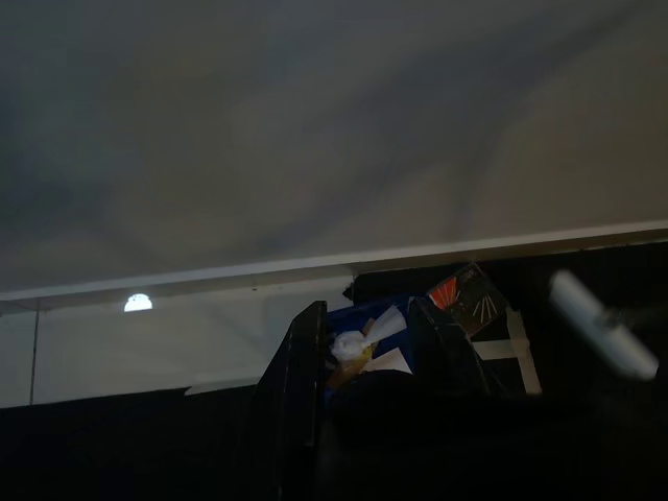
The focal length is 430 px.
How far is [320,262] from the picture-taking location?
0.644 m

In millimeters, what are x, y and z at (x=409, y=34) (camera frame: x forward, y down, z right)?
(259, -133, 45)

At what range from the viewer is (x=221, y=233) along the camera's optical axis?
1.645 feet

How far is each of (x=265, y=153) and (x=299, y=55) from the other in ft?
0.359

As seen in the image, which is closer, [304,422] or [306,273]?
[304,422]

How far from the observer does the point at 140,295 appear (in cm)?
67.6

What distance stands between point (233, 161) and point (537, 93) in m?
0.252

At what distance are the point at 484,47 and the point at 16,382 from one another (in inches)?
30.83

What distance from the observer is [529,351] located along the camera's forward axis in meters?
0.706

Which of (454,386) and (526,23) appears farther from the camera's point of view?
(526,23)

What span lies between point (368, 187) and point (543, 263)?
0.461 metres

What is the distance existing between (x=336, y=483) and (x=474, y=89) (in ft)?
1.019

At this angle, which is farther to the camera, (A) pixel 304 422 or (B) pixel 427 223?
(B) pixel 427 223

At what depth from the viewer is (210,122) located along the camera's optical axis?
1.020 feet

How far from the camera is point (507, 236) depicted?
65.0 centimetres

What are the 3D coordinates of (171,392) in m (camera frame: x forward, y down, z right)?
(0.659, 0.223, -0.259)

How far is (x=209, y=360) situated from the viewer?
67.5 centimetres

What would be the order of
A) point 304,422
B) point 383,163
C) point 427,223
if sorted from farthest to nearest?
point 427,223 > point 383,163 > point 304,422

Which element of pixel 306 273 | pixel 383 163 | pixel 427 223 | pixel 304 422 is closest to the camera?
pixel 304 422

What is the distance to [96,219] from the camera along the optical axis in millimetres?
429

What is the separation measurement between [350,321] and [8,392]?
53.9 centimetres

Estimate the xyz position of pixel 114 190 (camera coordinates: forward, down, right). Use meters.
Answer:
(0.380, -0.054, -0.201)

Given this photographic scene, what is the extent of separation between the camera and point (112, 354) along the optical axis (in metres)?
0.669
